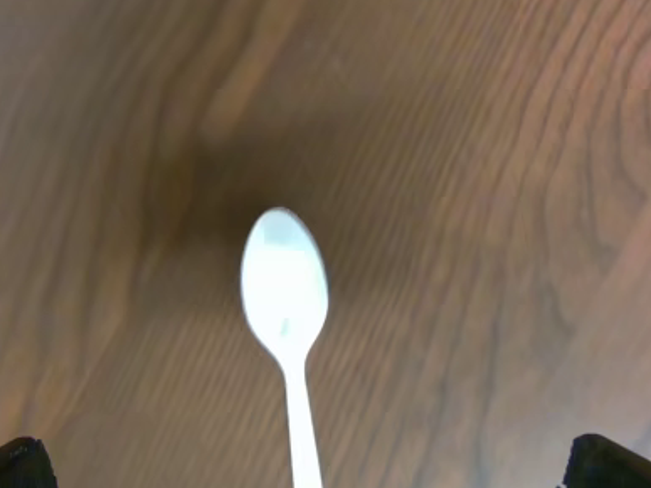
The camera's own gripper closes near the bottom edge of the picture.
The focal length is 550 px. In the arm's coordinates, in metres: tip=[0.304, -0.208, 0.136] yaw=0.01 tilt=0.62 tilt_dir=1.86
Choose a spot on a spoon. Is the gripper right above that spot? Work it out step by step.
Spoon: pixel (283, 278)
Going straight down, the gripper lands at: (366, 416)
Gap right in the image ≈ -0.034 m
Gap up in the image ≈ 0.060 m
Image right, in the arm's axes = (cos(yaw), sin(yaw)) = (cos(0.01), sin(0.01)) = (1.000, 0.010)
Image up, in the arm's axes = (-sin(yaw), cos(yaw)) = (-0.010, 1.000)
Move = gap right · image right + gap up · image up = -0.034 · (1.000, 0.010) + 0.060 · (-0.010, 1.000) = (-0.035, 0.060) m
New position = tip + move = (0.304, -0.208) + (-0.035, 0.060) = (0.269, -0.148) m
Distance to move = √((-0.035)² + 0.060²) = 0.069 m
Lined up (within 0.02 m)? 0.069 ≥ 0.02, so no
